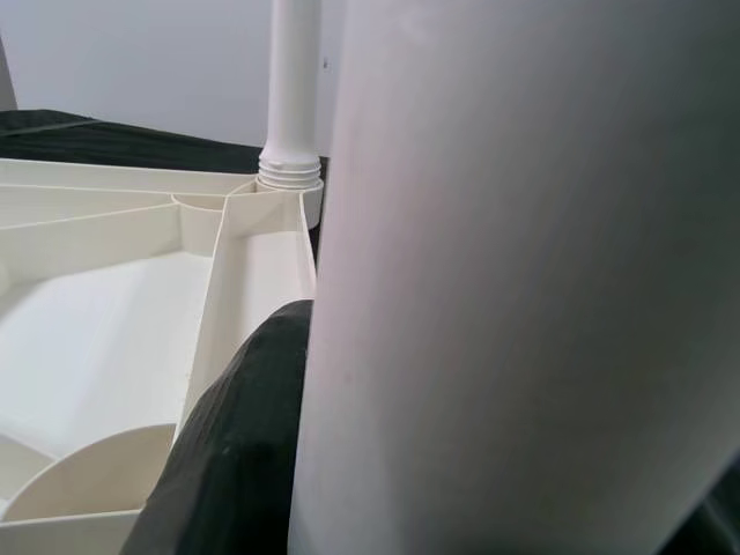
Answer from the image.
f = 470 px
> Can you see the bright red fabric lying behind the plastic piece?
There is fabric behind the plastic piece, but it is dark, nearly black, rather than bright red.
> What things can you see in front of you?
I can see a white plastic tray-like piece with compartments, a white post standing at its corner, a large pale surface close to the camera, some dark fabric and a plain wall.
> what is distance of the leg near 520,279 to the camera
[cm]
4.7 centimetres
> distance camera the spot at 493,125
[cm]
4.3 centimetres
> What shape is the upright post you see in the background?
It is a long, straight cylinder with ridged rings near its base.
